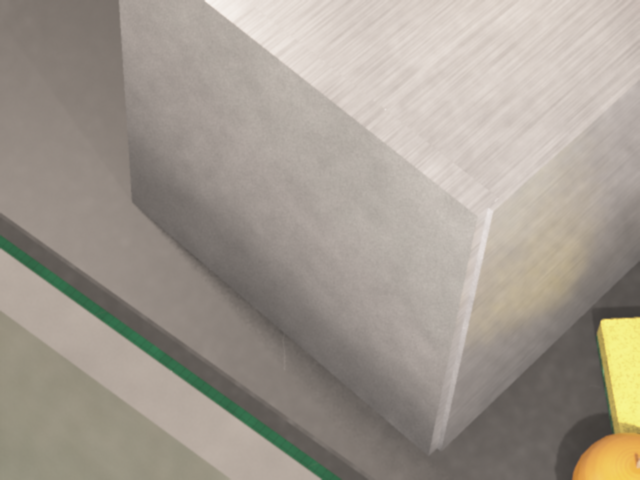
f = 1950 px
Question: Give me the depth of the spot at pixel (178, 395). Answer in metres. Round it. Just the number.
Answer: 0.71

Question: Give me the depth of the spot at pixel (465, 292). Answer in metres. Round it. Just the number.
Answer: 1.11

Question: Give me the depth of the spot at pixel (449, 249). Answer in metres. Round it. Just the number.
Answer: 1.08

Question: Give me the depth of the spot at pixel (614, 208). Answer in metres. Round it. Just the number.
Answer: 1.23

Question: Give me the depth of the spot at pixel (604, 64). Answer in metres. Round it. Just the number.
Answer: 1.10

